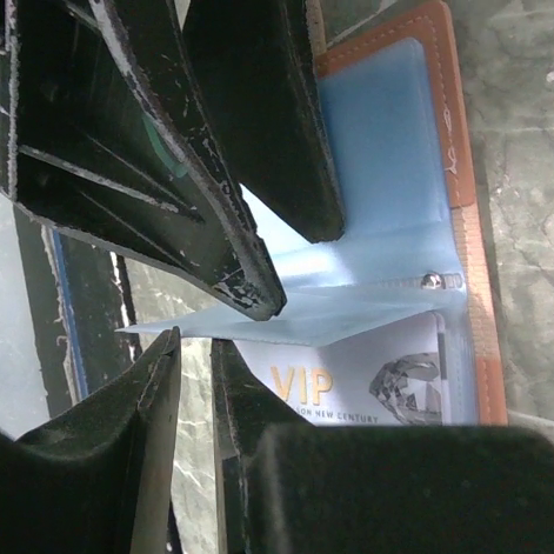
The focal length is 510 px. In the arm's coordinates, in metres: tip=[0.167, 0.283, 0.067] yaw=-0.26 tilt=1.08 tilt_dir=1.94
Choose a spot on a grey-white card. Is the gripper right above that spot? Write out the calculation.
Grey-white card: pixel (360, 367)
Spot straight below the gripper: (314, 322)
Error right in the picture ≈ 0.019 m
Error up in the picture ≈ -0.013 m
Picture right, in the arm's axes = (cos(yaw), sin(yaw)) = (cos(-0.26), sin(-0.26)) = (0.966, -0.257)
Picture up, in the arm's axes = (-sin(yaw), cos(yaw)) = (0.257, 0.966)
Move = error right · picture right + error up · picture up = 0.019 · (0.966, -0.257) + (-0.013) · (0.257, 0.966) = (0.015, -0.017) m
New position = tip + move = (0.167, 0.283) + (0.015, -0.017) = (0.182, 0.266) m
Length of the move = √(0.015² + (-0.017)²) = 0.023 m
Lined up (within 0.02 m)? 0.023 ≥ 0.02, so no
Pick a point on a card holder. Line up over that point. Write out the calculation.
Card holder: pixel (388, 153)
Spot straight below the gripper: (314, 322)
Error right in the picture ≈ 0.029 m
Error up in the picture ≈ 0.057 m
Picture right, in the arm's axes = (cos(yaw), sin(yaw)) = (cos(-0.26), sin(-0.26)) = (0.966, -0.257)
Picture up, in the arm's axes = (-sin(yaw), cos(yaw)) = (0.257, 0.966)
Move = error right · picture right + error up · picture up = 0.029 · (0.966, -0.257) + 0.057 · (0.257, 0.966) = (0.043, 0.048) m
New position = tip + move = (0.167, 0.283) + (0.043, 0.048) = (0.210, 0.331) m
Length of the move = √(0.043² + 0.048²) = 0.064 m
Lined up to begin with (within 0.02 m)? 0.064 ≥ 0.02, so no
